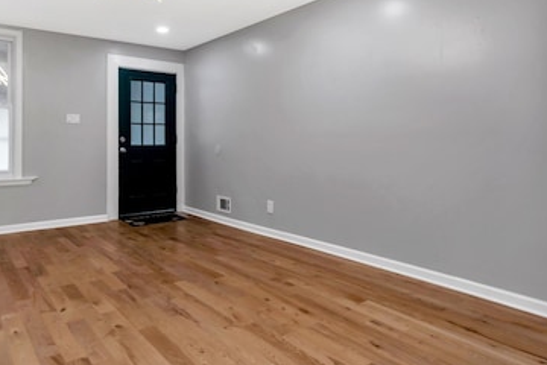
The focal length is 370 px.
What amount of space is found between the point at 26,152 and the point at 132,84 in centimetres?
169

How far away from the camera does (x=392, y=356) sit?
212 centimetres

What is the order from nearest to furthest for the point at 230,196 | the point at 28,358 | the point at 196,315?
1. the point at 28,358
2. the point at 196,315
3. the point at 230,196

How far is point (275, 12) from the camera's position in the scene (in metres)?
3.92

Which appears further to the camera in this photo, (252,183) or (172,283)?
(252,183)

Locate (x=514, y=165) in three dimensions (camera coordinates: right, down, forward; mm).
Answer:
(1480, -145, 2722)

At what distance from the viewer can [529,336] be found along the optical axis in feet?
8.01

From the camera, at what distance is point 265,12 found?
12.8 feet

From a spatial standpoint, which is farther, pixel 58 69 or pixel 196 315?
pixel 58 69

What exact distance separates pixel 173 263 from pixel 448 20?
2878 millimetres

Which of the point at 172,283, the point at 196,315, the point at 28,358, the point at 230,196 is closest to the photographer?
the point at 28,358

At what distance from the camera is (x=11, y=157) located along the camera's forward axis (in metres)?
3.95

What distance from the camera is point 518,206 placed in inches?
108

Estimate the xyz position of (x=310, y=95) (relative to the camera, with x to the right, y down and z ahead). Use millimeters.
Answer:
(337, -898, 3795)

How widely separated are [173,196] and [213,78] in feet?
6.20

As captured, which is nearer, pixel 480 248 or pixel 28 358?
pixel 28 358

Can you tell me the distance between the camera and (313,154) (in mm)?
3847

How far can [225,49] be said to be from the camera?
4.68 meters

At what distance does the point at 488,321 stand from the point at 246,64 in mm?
3274

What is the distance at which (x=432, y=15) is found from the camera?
294 cm

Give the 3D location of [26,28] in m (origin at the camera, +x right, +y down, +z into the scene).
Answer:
(-2.96, -1.84, 3.80)

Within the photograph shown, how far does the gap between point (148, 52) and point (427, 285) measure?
4.29 metres

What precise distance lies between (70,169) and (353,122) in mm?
3430
